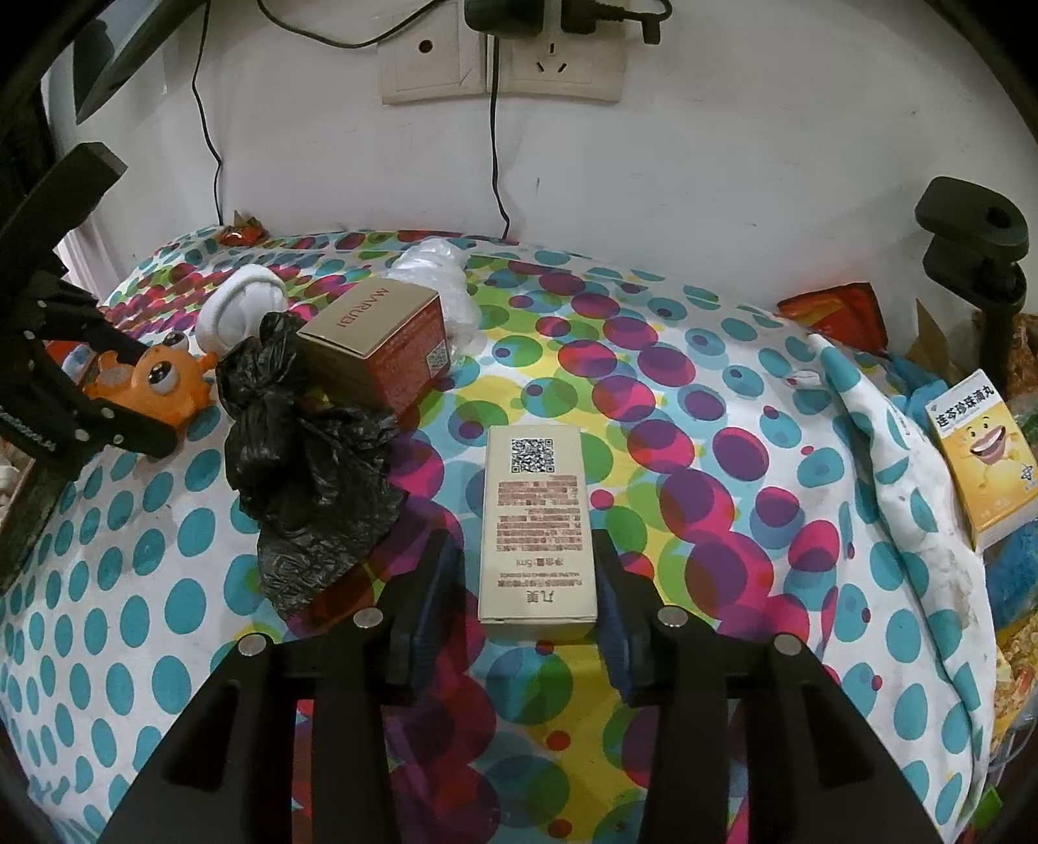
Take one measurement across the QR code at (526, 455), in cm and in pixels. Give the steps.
Physical span ≈ 1.3 cm
Endpoints: (510, 455), (554, 455)
Apparent span = 554 − 510 = 44 px
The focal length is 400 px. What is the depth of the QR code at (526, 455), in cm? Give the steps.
Distance = focal length × physical span ÷ apparent span = 400 × 1.3 ÷ 44 = 11.8 cm
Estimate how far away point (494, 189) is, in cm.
24.2
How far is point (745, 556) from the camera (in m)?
0.122
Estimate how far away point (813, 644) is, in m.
0.085
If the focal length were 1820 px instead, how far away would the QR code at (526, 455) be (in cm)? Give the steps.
Distance = focal length × physical span ÷ apparent span = 1820 × 1.3 ÷ 44 = 53.8 cm
